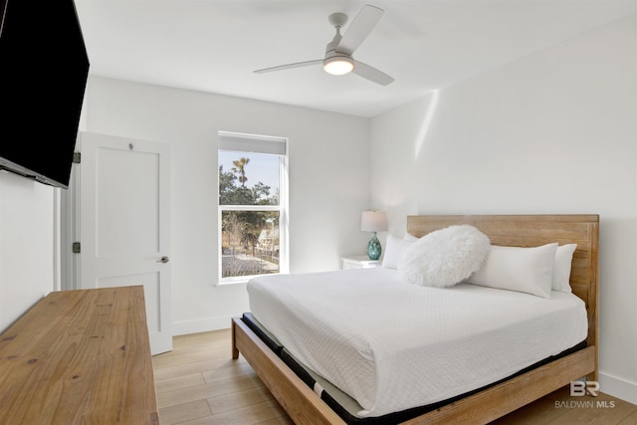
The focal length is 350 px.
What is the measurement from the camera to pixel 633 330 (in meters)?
2.29

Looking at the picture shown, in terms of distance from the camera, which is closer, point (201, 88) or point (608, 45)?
point (608, 45)

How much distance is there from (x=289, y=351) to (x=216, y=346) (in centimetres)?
148

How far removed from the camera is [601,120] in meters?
2.43

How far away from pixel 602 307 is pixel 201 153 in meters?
3.72

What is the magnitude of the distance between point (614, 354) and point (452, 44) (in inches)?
98.2

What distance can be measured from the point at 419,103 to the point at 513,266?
2.20 m

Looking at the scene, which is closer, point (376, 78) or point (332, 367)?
point (332, 367)

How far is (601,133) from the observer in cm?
243

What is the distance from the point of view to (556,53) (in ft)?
8.78

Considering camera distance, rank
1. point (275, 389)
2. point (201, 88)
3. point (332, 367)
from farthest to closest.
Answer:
1. point (201, 88)
2. point (275, 389)
3. point (332, 367)

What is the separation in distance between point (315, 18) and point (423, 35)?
0.82 meters

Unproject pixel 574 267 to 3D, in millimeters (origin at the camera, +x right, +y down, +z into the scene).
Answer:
(1816, 388, 2457)

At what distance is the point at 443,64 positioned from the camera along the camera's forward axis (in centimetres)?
302

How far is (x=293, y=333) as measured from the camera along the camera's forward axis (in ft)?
6.69

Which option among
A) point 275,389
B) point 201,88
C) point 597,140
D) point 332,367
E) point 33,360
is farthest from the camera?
point 201,88

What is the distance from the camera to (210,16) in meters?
2.28

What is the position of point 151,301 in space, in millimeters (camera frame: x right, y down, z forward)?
(-1507, 801, 3135)

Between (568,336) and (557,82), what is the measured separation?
73.9 inches

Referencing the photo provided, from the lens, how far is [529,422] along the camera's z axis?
2.04 m

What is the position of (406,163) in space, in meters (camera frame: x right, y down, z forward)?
(1.05, -0.58, 4.12)

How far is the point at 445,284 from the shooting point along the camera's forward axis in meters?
2.53
